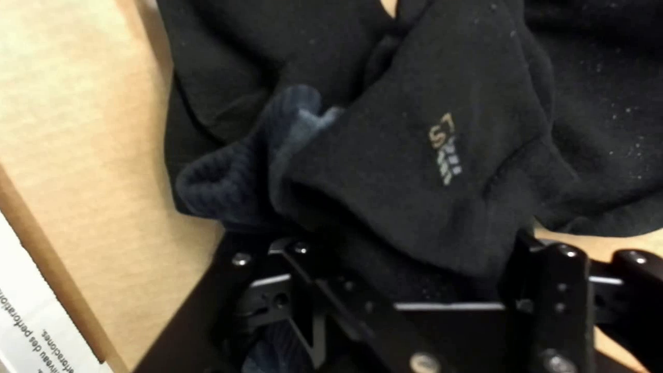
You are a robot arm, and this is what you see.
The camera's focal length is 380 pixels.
[request] Measured from the camera, is the spot at pixel (358, 169) farther than the spot at pixel (83, 218)? Yes or no?
[reply] No.
[request] depth of the spot at pixel (407, 210)
In m, please.
[reply] Depth: 0.115 metres.
[request] The spot at pixel (60, 201) to the spot at pixel (639, 239), how far? In m, please.
[reply] Looks like 0.281 metres.
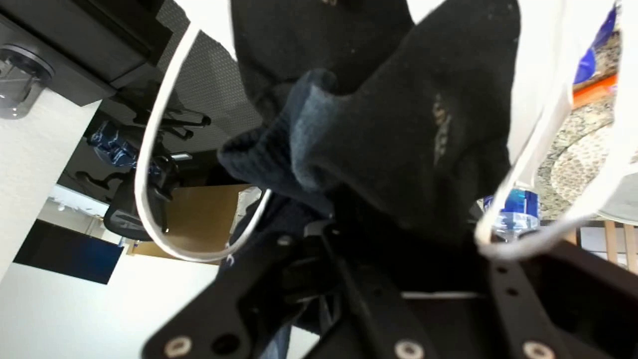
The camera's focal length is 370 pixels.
[request] Measured from the camera, is the spot at pixel (491, 151) farther than the spot at pixel (117, 61)? Yes or no?
[reply] No.
[request] depth of the spot at pixel (108, 260)
In m, please.
[reply] Depth: 2.837 metres.
[request] The spot at pixel (117, 61) to the spot at pixel (108, 260), how far? In m, please.
[reply] Looks like 2.335 metres.
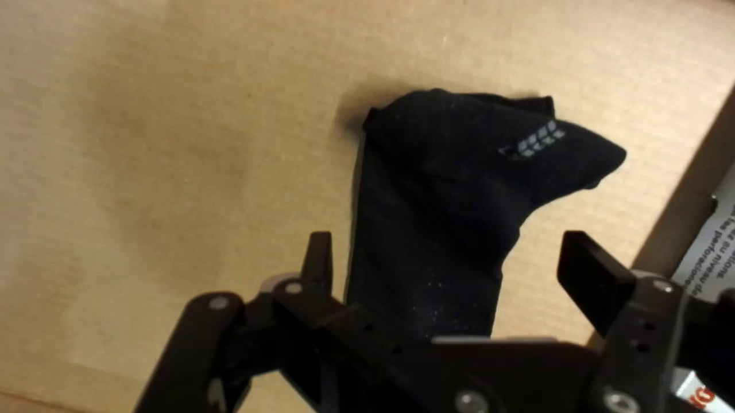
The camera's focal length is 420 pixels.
[request] Measured from the camera, is the spot at pixel (666, 339) farther than the spot at pixel (444, 166)? Yes or no?
[reply] No.
[request] depth of the spot at pixel (681, 378)
In m, please.
[reply] Depth: 0.203 metres.
[request] The spot at pixel (683, 240) to the spot at pixel (47, 37), how far? In m, please.
[reply] Looks like 0.322 metres.
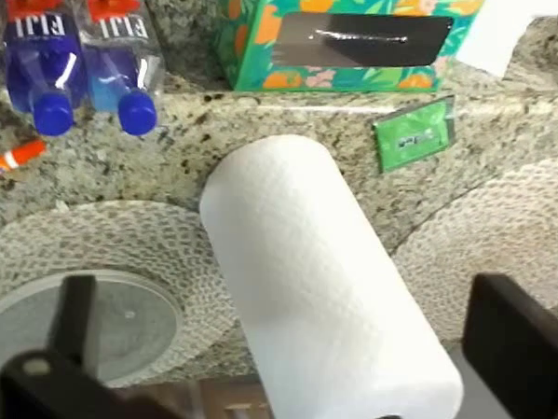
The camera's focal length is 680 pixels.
[request] Measured from the camera, is the spot at pixel (149, 92) farther than the spot at pixel (239, 362)? Yes or no?
[reply] No.
[request] depth of the spot at pixel (41, 149)
In m, please.
[reply] Depth: 0.565 metres.
[request] The spot at pixel (530, 141) to the spot at pixel (239, 362), how far? In m, please.
[reply] Looks like 0.447 metres.
